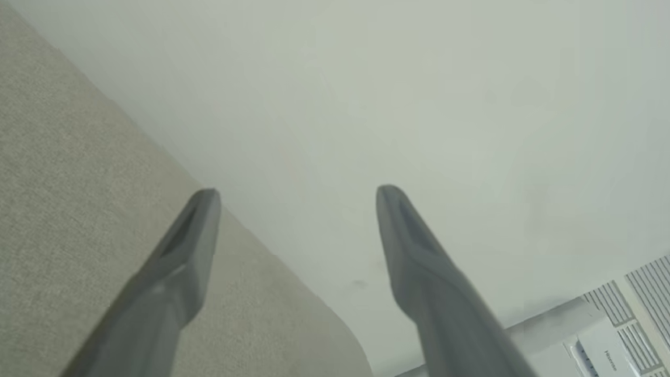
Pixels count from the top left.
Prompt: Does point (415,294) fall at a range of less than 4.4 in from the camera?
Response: yes

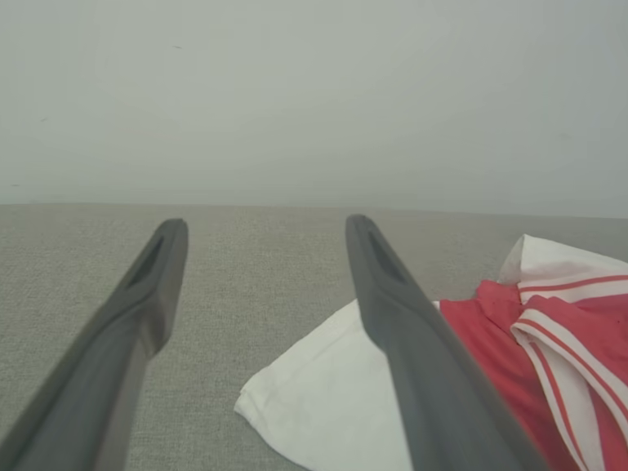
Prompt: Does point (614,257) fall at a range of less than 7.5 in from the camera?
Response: no

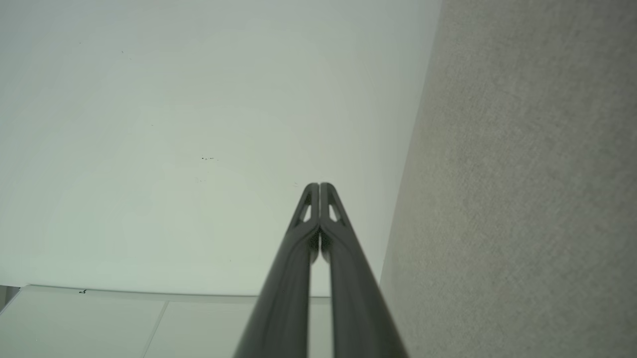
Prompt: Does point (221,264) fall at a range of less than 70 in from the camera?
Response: yes

